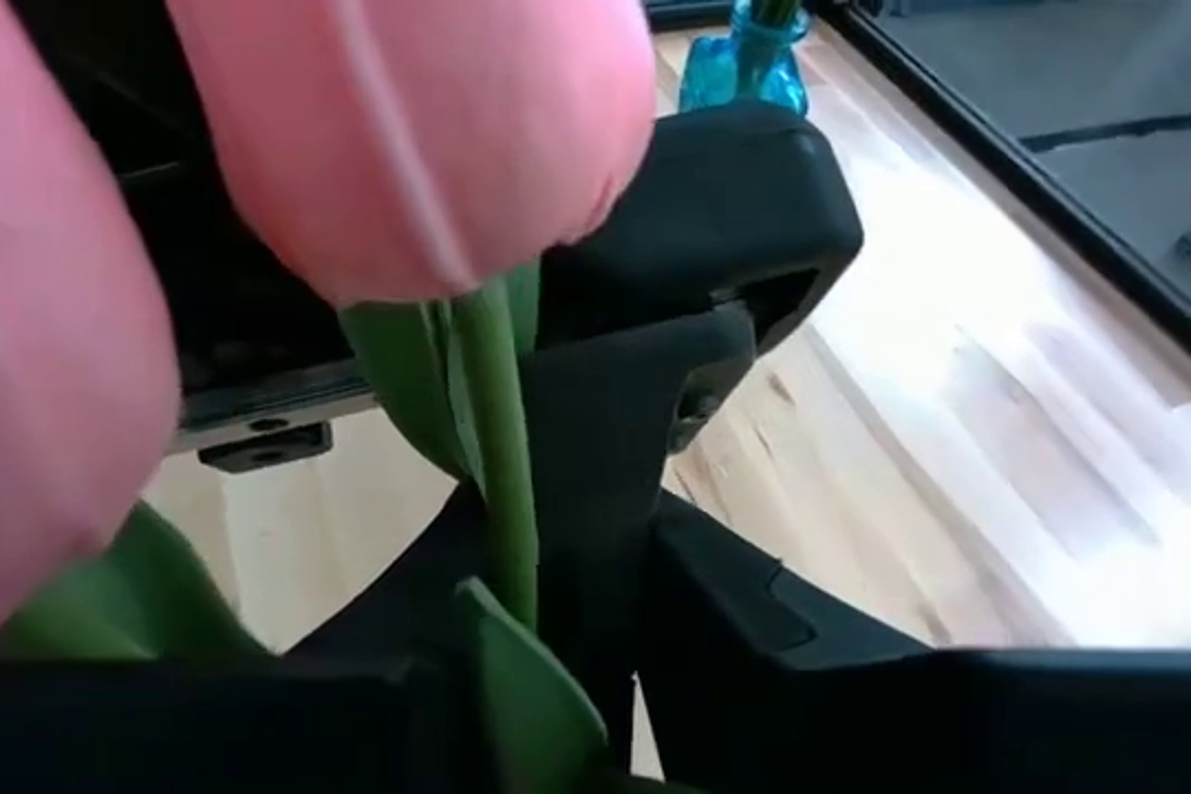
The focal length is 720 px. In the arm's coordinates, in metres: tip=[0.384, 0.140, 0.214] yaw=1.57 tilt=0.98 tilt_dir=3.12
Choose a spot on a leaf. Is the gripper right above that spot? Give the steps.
Leaf: at (545, 726)
Where the gripper would land: (578, 510)
Error right in the image ≈ -0.007 m
Error up in the image ≈ -0.033 m
Image right, in the arm's axes = (cos(yaw), sin(yaw)) = (cos(1.57), sin(1.57)) = (0.001, 1.000)
Image up, in the arm's axes = (-sin(yaw), cos(yaw)) = (-1.000, 0.001)
Move = error right × image right + error up × image up = -0.007 × (0.001, 1.000) + (-0.033) × (-1.000, 0.001) = (0.033, -0.007) m
Target = tip + move = (0.384, 0.140) + (0.033, -0.007) = (0.417, 0.133) m
Length of the move = √(0.033² + (-0.007)²) = 0.034 m
Lined up (within 0.02 m)? 0.034 ≥ 0.02, so no
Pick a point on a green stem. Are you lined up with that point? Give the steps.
Green stem: at (492, 406)
Where the gripper would land: (578, 510)
Error right in the image ≈ -0.013 m
Error up in the image ≈ -0.006 m (as if seen from straight overhead; perspective puts the point's pixel above the landing spot)
Image right, in the arm's axes = (cos(yaw), sin(yaw)) = (cos(1.57), sin(1.57)) = (0.001, 1.000)
Image up, in the arm's axes = (-sin(yaw), cos(yaw)) = (-1.000, 0.001)
Move = error right × image right + error up × image up = -0.013 × (0.001, 1.000) + (-0.006) × (-1.000, 0.001) = (0.006, -0.013) m
Target = tip + move = (0.384, 0.140) + (0.006, -0.013) = (0.390, 0.127) m
Length of the move = √(0.006² + (-0.013)²) = 0.014 m
Lined up (within 0.02 m)? 0.014 < 0.02, so yes
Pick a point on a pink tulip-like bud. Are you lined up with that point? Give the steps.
Pink tulip-like bud: at (433, 122)
Where the gripper would land: (578, 510)
Error right in the image ≈ -0.018 m
Error up in the image ≈ -0.005 m (as if seen from straight overhead; perspective puts the point's pixel above the landing spot)
Image right, in the arm's axes = (cos(yaw), sin(yaw)) = (cos(1.57), sin(1.57)) = (0.001, 1.000)
Image up, in the arm's axes = (-sin(yaw), cos(yaw)) = (-1.000, 0.001)
Move = error right × image right + error up × image up = -0.018 × (0.001, 1.000) + (-0.005) × (-1.000, 0.001) = (0.005, -0.018) m
Target = tip + move = (0.384, 0.140) + (0.005, -0.018) = (0.389, 0.122) m
Length of the move = √(0.005² + (-0.018)²) = 0.019 m
Lined up (within 0.02 m)? 0.019 < 0.02, so yes
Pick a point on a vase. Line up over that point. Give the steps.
Vase: at (742, 65)
Where the gripper would land: (578, 510)
Error right in the image ≈ 0.132 m
Error up in the image ≈ 0.355 m
Image right, in the arm's axes = (cos(yaw), sin(yaw)) = (cos(1.57), sin(1.57)) = (0.001, 1.000)
Image up, in the arm's axes = (-sin(yaw), cos(yaw)) = (-1.000, 0.001)
Move = error right × image right + error up × image up = 0.132 × (0.001, 1.000) + 0.355 × (-1.000, 0.001) = (-0.355, 0.132) m
Target = tip + move = (0.384, 0.140) + (-0.355, 0.132) = (0.029, 0.272) m
Length of the move = √((-0.355)² + 0.132²) = 0.379 m
Lined up before the move (within 0.02 m)? 0.379 ≥ 0.02, so no
